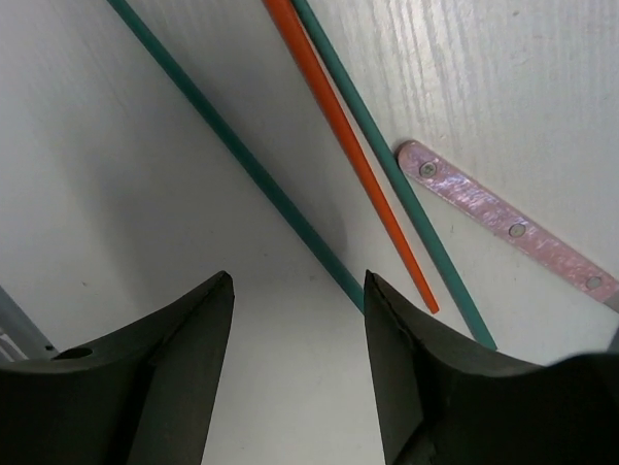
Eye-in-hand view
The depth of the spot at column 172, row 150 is 15.2 centimeters.
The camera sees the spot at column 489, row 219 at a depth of 16.7 centimeters.
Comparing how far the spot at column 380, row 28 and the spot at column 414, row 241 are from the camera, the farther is the spot at column 414, row 241.
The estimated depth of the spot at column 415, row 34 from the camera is 13.4 centimeters.
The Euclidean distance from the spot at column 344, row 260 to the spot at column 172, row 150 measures 8.3 centimeters.
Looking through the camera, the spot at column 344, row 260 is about 17.7 centimeters away.
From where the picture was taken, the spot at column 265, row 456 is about 24.4 centimeters away.
